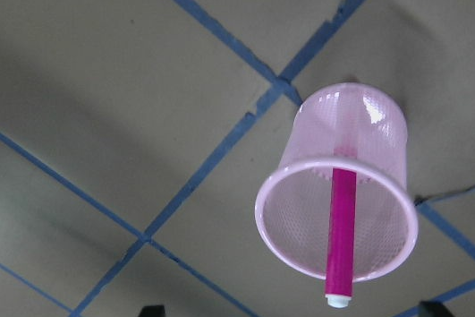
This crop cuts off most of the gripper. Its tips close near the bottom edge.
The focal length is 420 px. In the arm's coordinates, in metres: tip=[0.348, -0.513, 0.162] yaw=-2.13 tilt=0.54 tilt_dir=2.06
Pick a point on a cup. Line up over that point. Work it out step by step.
Cup: at (365, 122)
Going straight down, the gripper lands at: (329, 167)
Offset right in the picture ≈ 0.017 m
Offset up in the picture ≈ 0.024 m
Picture right, in the arm's axes = (cos(yaw), sin(yaw)) = (cos(-2.13), sin(-2.13)) = (-0.531, -0.848)
Picture up, in the arm's axes = (-sin(yaw), cos(yaw)) = (0.848, -0.531)
Move = offset right · picture right + offset up · picture up = 0.017 · (-0.531, -0.848) + 0.024 · (0.848, -0.531) = (0.011, -0.027) m
Goal = tip + move = (0.348, -0.513) + (0.011, -0.027) = (0.359, -0.540) m
Distance to move = √(0.011² + (-0.027)²) = 0.029 m
Lined up before moving (within 0.02 m)? 0.029 ≥ 0.02, so no
